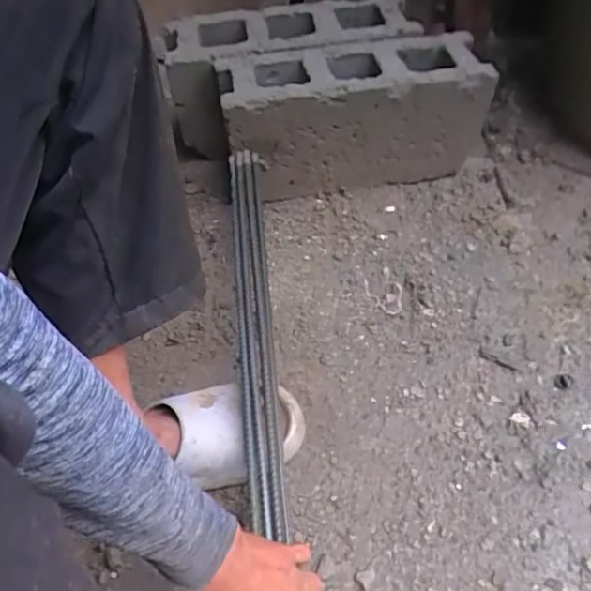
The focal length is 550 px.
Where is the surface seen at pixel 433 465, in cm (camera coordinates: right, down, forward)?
(16.1, 19.8, 64.6)

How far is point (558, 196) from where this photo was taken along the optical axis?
87.6 cm

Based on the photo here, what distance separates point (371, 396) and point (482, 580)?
232 millimetres

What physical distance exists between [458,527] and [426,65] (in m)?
0.61

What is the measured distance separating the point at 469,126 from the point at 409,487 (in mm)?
521

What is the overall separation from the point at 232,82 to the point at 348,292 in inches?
12.95

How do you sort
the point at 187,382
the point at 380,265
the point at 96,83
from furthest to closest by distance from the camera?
the point at 380,265 → the point at 187,382 → the point at 96,83

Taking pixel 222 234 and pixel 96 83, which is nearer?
pixel 96 83

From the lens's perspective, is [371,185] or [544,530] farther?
[371,185]

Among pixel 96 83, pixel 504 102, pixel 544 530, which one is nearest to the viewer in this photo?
pixel 96 83

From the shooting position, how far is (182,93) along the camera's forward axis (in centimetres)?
82.3

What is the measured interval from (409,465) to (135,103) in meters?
0.48

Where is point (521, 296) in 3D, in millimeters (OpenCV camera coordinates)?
(312, 2, 766)

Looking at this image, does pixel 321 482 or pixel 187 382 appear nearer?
pixel 321 482

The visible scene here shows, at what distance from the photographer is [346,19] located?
83.4cm

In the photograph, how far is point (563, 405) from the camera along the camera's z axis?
0.68 meters

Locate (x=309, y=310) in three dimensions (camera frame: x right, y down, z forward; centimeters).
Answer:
(1.9, 2.2, 77.3)

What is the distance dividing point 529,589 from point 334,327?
369 millimetres

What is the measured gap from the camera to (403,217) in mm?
855

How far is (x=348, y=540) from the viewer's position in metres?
0.60

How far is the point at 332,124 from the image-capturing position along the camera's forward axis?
2.529 feet

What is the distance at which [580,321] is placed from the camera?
2.416 ft

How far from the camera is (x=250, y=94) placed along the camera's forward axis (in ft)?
2.39
